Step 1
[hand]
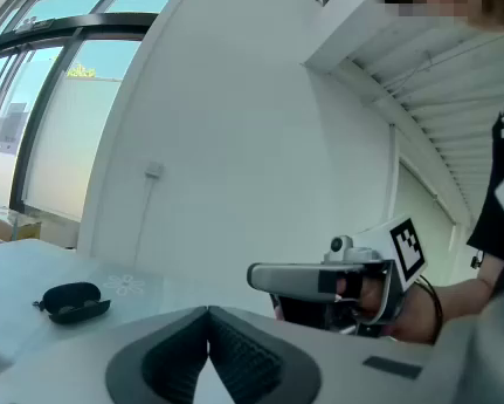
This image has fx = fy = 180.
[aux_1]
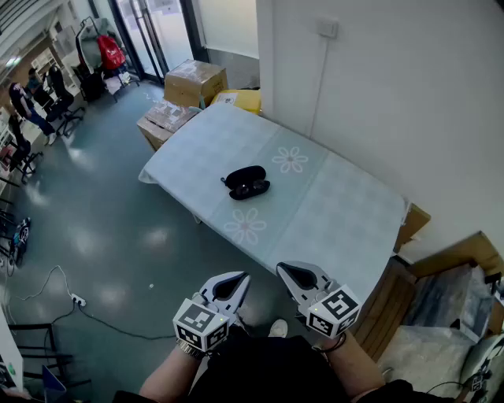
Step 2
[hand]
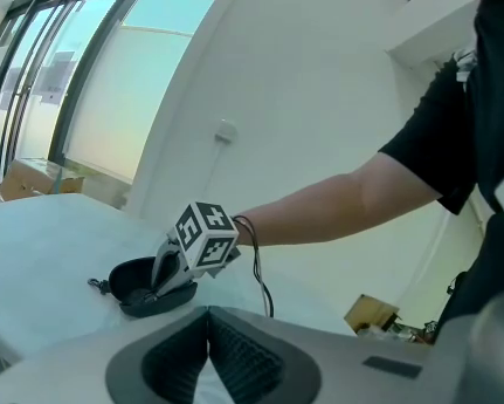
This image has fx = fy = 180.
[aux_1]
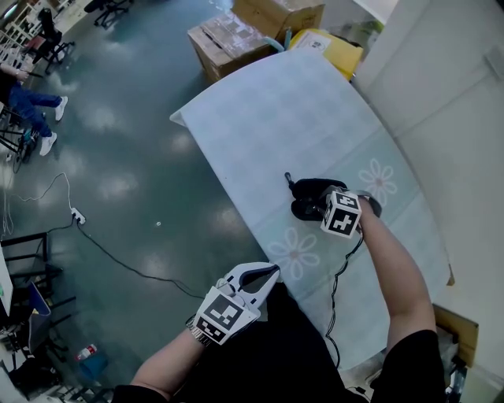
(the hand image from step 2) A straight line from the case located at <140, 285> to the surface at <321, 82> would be 125 cm long.
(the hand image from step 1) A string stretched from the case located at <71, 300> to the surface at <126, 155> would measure 85 cm.
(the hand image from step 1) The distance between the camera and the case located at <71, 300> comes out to 26 cm.
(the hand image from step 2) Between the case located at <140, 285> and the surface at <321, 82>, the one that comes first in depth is the case located at <140, 285>.
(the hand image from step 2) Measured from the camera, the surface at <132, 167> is 114 cm away.
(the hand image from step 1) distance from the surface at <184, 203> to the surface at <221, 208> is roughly 22 cm
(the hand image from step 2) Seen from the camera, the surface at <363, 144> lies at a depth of 102 cm.
